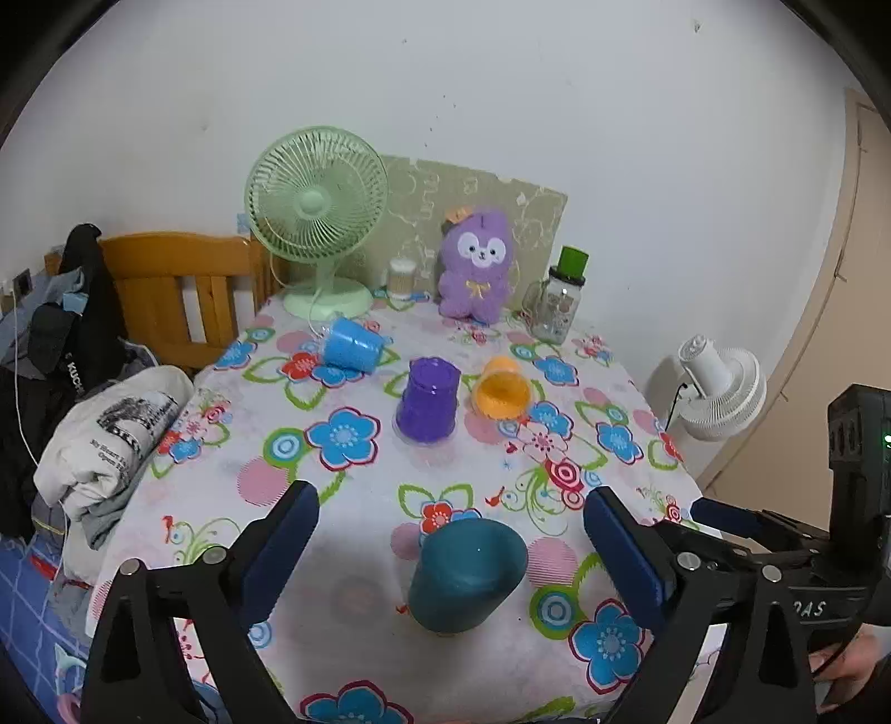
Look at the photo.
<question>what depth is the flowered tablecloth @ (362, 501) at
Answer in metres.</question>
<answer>From the viewpoint of this photo, the flowered tablecloth is 0.310 m away.</answer>
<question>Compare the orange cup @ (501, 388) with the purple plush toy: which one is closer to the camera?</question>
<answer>When the orange cup @ (501, 388) and the purple plush toy are compared by distance to the camera, the closer is the orange cup.</answer>
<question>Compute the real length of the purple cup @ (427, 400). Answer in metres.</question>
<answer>From one end to the other, the purple cup @ (427, 400) is roughly 0.096 m.</answer>
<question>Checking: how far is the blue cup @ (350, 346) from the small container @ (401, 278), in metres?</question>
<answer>The distance of the blue cup @ (350, 346) from the small container is about 0.278 m.</answer>
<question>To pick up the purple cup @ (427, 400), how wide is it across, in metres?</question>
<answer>The span of the purple cup @ (427, 400) from edge to edge is 0.060 m.</answer>
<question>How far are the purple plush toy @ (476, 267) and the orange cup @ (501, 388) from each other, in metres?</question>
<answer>The segment joining the purple plush toy and the orange cup @ (501, 388) has a length of 0.267 m.</answer>
